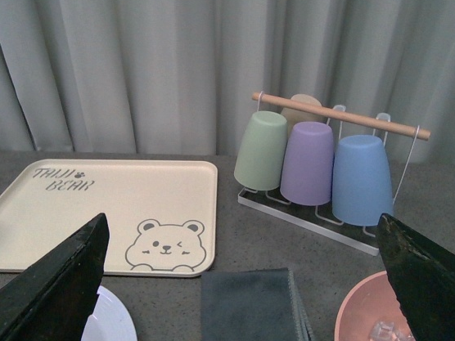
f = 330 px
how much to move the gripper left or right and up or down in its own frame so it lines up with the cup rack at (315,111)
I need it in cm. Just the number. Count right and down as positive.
+15.1, +12.7
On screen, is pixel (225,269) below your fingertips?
yes
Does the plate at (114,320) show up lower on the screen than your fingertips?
yes
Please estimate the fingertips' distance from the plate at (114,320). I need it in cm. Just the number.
31.8
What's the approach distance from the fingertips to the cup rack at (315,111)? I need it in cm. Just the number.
37.7
